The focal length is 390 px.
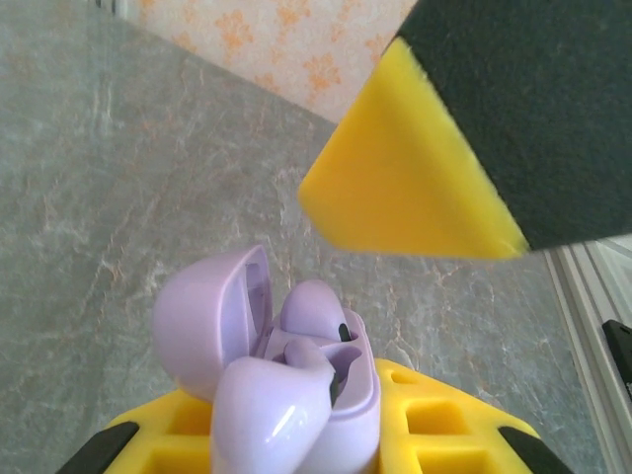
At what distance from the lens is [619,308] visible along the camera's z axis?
434 millimetres

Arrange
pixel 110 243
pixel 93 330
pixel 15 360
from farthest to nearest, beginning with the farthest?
pixel 110 243 > pixel 93 330 > pixel 15 360

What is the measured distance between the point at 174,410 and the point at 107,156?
301 millimetres

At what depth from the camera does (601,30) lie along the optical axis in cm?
4.4

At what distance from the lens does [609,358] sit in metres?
0.35

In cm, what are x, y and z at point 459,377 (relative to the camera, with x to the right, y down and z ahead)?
(10.6, 10.0, 27.7)

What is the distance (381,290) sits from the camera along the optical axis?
0.31 metres

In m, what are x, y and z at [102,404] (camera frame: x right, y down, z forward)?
(-0.100, 0.080, 0.184)

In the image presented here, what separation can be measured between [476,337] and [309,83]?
41.8 cm

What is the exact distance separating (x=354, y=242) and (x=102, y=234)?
0.763 ft

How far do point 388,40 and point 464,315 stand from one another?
370mm

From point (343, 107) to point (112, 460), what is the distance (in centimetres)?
56.8

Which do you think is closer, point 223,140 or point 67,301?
point 67,301

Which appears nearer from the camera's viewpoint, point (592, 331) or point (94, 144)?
point (94, 144)

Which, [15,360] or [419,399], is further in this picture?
[15,360]

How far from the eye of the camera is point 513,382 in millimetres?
292

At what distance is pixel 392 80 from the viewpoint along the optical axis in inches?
2.00

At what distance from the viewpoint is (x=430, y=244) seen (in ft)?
0.20

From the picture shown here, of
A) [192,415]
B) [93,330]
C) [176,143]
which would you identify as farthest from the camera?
[176,143]

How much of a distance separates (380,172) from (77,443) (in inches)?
7.38

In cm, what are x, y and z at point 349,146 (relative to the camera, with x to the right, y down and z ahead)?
(0.6, -1.5, 6.2)

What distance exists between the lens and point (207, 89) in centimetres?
46.3

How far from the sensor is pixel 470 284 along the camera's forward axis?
0.36 metres
